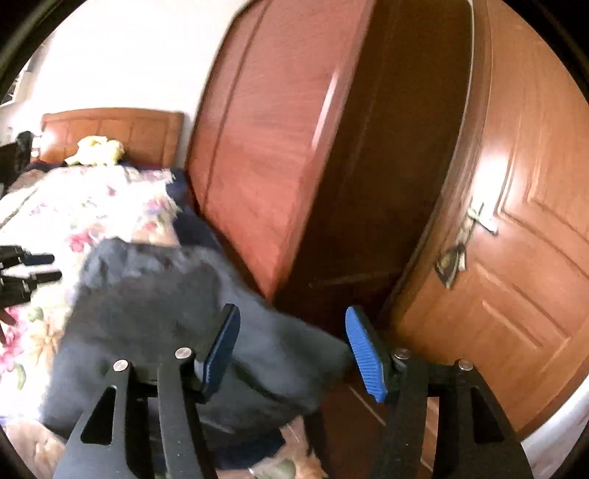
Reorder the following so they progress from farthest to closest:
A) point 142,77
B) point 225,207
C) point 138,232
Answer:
point 142,77 → point 225,207 → point 138,232

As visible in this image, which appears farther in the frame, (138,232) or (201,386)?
(138,232)

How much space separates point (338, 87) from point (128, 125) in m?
1.72

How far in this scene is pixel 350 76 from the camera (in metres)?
0.27

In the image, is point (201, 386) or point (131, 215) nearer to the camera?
point (201, 386)

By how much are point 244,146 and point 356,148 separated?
29.0cm

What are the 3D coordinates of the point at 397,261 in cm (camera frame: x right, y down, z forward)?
(31.1, 3.9, 66.0)

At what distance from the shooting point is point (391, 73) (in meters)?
0.30

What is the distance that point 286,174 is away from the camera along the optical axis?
0.39m

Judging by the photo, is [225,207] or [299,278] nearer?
[299,278]

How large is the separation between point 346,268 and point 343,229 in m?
0.12

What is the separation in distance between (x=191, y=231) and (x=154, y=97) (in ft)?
5.19

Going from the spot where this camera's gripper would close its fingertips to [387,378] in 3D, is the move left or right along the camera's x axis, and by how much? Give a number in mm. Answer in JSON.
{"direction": "right", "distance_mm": 31}

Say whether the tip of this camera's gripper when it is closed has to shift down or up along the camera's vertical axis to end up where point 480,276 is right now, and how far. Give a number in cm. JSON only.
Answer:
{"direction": "down", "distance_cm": 4.7}

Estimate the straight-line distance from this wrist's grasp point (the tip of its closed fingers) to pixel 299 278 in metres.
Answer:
0.31

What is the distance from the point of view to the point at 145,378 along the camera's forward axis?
61 millimetres

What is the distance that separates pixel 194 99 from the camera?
4.832 feet

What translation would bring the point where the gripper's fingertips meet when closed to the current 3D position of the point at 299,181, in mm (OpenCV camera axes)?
(6, -143, 233)

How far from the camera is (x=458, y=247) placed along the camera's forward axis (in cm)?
58.8

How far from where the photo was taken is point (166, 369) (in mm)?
65

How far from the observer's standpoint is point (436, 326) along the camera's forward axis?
65.9 centimetres

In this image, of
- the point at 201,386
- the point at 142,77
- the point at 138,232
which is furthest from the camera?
the point at 142,77

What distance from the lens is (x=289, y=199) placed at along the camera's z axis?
0.38 meters

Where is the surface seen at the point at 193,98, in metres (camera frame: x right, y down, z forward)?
(-0.828, -1.228, 1.466)

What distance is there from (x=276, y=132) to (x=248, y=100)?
0.21 m

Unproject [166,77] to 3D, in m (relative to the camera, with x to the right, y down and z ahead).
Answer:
(-1.007, -1.343, 1.228)

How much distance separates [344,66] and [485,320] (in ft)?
2.50
